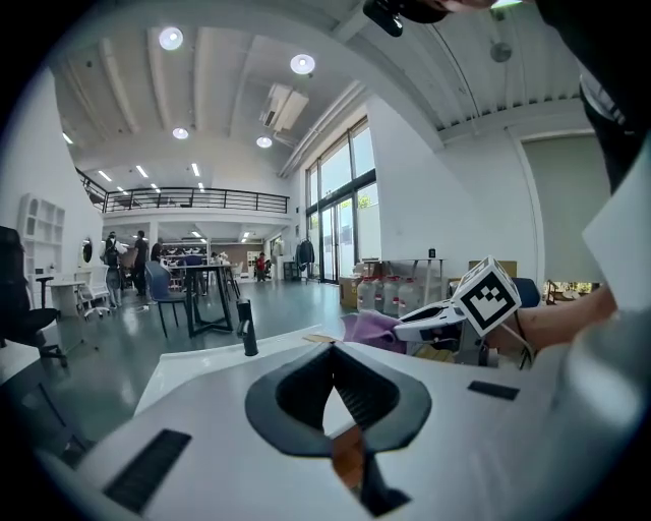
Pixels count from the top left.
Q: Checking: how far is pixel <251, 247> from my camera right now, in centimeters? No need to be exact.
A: It's roughly 693cm from the lens.
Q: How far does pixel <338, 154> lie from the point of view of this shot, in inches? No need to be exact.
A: Maybe 159in.
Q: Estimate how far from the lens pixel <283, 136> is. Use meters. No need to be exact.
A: Close to 4.28m.
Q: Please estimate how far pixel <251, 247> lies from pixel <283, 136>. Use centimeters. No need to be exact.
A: Looks like 495cm.
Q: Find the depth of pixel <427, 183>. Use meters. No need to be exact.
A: It's about 1.93m away.
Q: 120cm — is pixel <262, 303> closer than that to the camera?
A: no
